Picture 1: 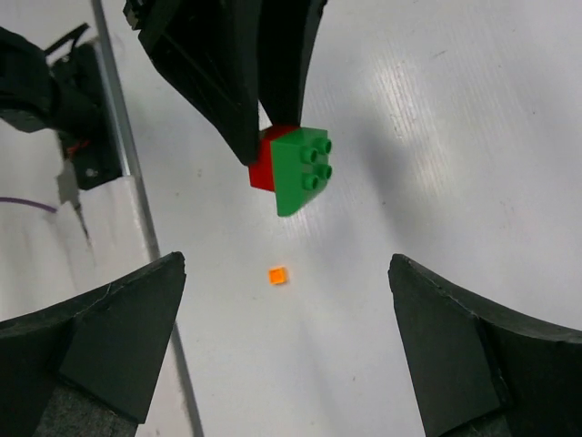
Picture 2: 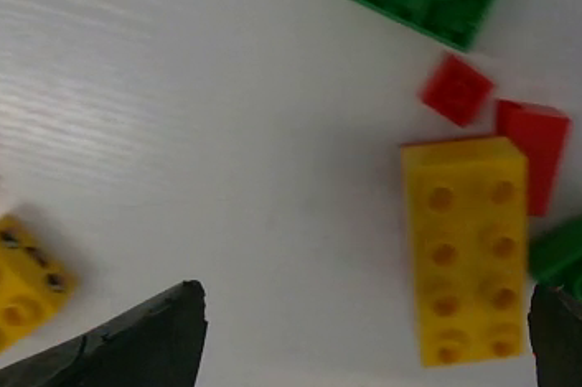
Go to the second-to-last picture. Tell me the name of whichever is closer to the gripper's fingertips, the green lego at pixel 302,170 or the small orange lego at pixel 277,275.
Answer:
the green lego
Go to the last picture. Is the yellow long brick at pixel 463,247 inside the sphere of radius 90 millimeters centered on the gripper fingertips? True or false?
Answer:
true
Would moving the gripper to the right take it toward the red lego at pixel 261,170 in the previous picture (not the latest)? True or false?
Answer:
false
